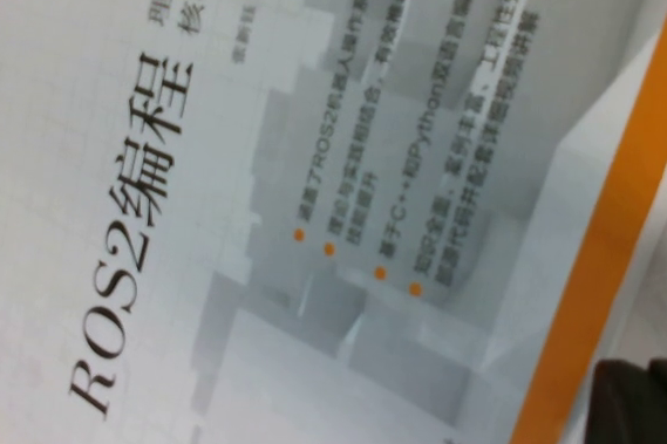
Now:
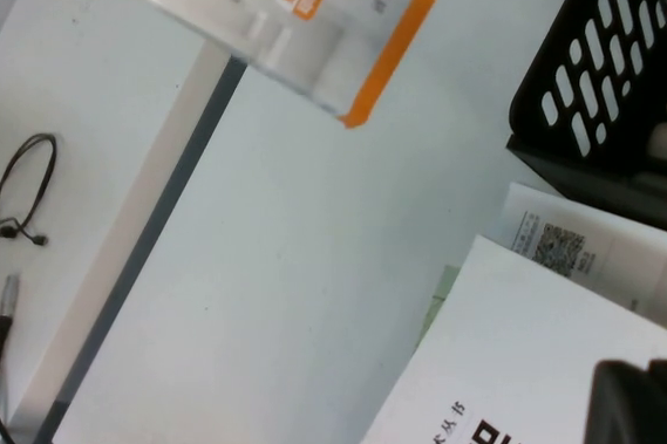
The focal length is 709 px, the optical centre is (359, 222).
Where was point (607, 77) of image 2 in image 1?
out of view
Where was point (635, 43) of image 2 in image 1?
out of view
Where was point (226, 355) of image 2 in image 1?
out of view
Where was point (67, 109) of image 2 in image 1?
out of view
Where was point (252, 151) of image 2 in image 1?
out of view
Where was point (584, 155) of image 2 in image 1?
out of view
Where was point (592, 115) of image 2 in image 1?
out of view
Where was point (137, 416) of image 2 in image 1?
out of view
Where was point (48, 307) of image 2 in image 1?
out of view
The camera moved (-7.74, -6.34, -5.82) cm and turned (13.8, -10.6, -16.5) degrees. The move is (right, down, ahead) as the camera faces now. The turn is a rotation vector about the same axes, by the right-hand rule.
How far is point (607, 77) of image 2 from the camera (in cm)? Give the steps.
In image 1: out of view, so can't triangulate
Depth ≈ 35.2 cm
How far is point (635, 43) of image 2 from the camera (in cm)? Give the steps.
In image 1: out of view, so can't triangulate
Depth ≈ 36.0 cm
